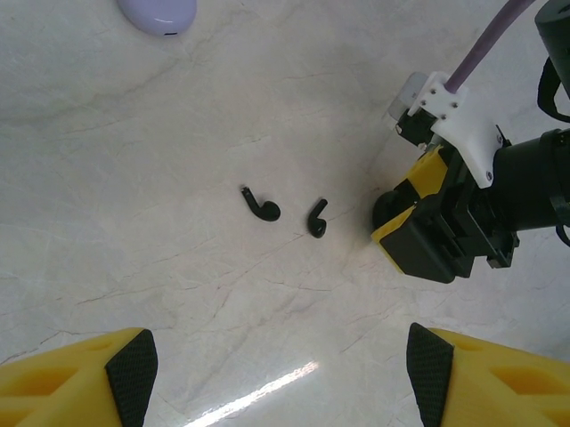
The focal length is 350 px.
Quick one: depth of the closed lavender case at 158,12, in cm?
It's roughly 21.9 centimeters from the lens.
farther from camera: the surface at 297,398 or the surface at 392,289?
The surface at 392,289, it's more distant.
what's the gap in depth from the surface at 39,269 to the surface at 476,252
I need it in cm.
By about 3.7 centimeters.
Looking at this photo, what's the depth of the surface at 360,374, in cm?
Its depth is about 28.4 centimeters.
